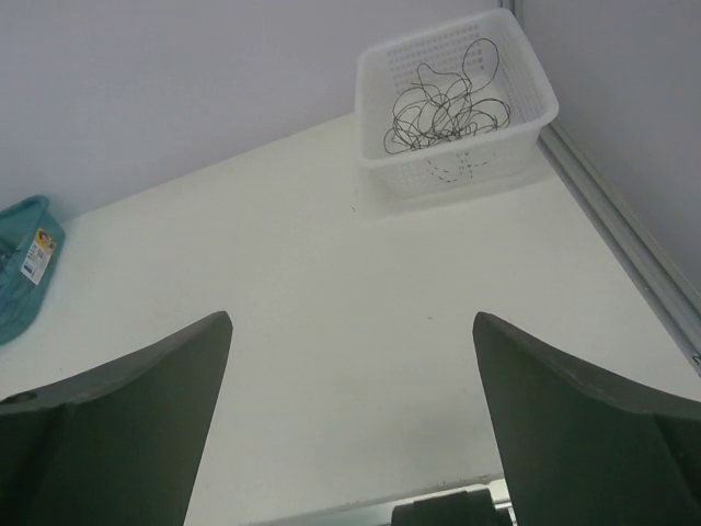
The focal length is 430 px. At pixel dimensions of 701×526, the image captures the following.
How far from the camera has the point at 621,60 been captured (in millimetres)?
485

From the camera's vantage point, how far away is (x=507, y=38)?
702mm

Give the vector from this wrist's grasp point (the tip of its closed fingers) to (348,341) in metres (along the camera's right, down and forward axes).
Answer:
(-0.002, 0.073, 0.387)

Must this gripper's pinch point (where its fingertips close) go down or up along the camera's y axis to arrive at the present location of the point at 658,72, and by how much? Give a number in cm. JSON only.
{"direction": "up", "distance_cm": 21.7}

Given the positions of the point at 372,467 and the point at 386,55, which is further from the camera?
the point at 386,55

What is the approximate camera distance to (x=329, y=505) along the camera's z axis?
0.426 meters

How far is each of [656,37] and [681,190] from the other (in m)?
0.156

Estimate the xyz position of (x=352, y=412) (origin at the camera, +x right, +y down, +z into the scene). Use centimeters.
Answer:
(0.0, 16.1, 47.8)

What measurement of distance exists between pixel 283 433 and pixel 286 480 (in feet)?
0.169

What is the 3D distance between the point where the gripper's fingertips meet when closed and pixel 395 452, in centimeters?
33.7

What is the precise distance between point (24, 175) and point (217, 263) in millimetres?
514

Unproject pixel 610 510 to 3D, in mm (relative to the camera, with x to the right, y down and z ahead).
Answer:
(44, 41, 71)

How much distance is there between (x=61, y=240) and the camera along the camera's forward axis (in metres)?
0.912

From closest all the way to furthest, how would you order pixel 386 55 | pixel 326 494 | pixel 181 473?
pixel 181 473, pixel 326 494, pixel 386 55

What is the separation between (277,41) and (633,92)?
0.563 m

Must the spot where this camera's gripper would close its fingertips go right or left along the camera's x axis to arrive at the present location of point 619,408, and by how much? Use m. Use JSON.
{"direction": "right", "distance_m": 0.043}

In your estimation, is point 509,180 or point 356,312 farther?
point 509,180

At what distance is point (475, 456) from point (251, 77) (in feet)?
2.387

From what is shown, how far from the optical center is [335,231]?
67.0cm

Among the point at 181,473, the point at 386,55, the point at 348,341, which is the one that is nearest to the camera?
the point at 181,473

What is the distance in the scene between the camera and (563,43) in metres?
0.611

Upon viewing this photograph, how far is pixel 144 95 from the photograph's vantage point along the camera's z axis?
0.788 meters

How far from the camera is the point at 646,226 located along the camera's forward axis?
0.503m

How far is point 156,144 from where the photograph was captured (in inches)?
34.05

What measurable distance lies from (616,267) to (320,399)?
37.1 centimetres

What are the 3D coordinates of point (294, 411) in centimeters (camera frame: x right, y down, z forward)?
(-6.8, 16.8, 50.2)

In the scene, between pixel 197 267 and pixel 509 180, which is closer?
pixel 509 180
